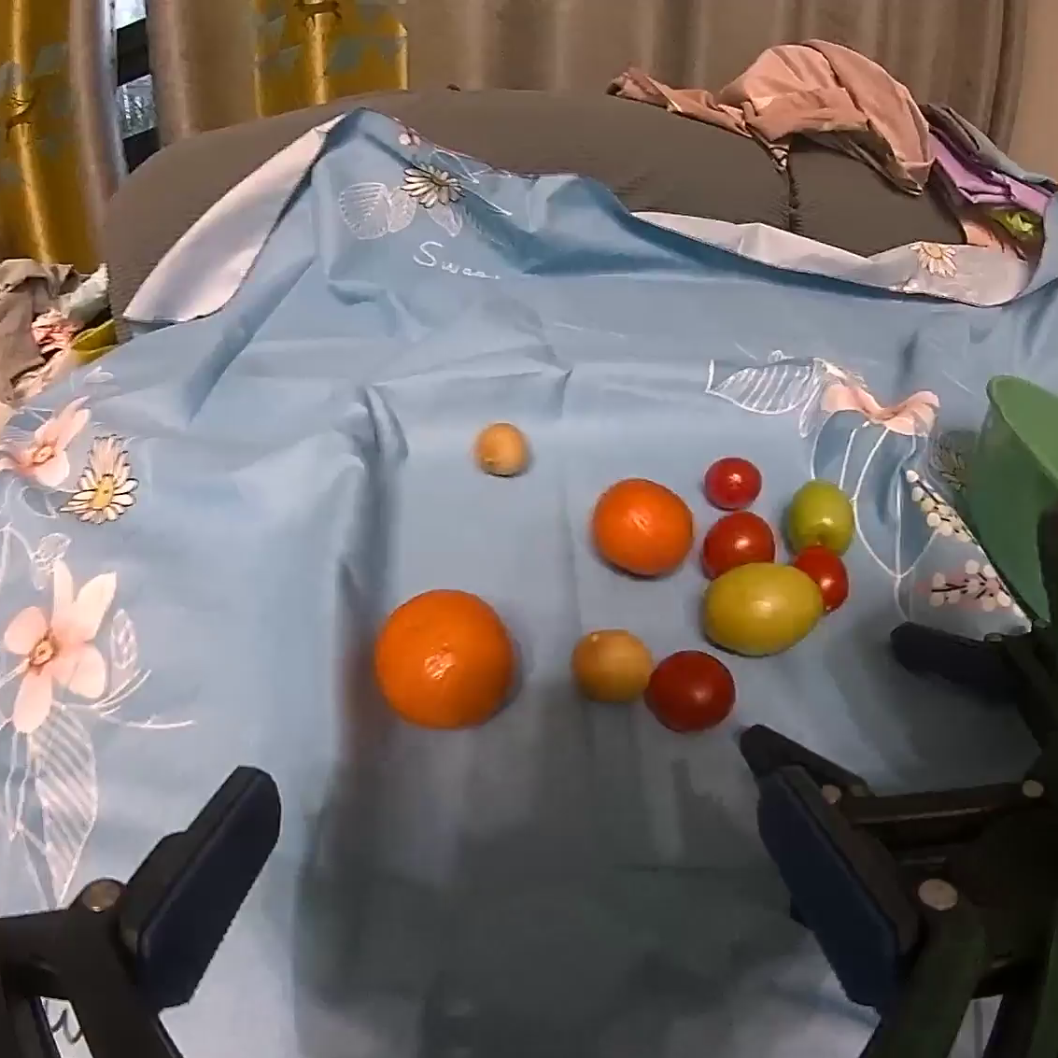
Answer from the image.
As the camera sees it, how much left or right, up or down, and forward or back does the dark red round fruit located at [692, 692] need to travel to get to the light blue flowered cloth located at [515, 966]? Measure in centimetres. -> 5.7 cm left, 7.1 cm down, 4.4 cm back
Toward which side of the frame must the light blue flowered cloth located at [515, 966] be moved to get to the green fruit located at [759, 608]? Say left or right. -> right
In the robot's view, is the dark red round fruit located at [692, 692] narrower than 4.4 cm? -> yep
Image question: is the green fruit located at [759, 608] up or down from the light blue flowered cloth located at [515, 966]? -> up
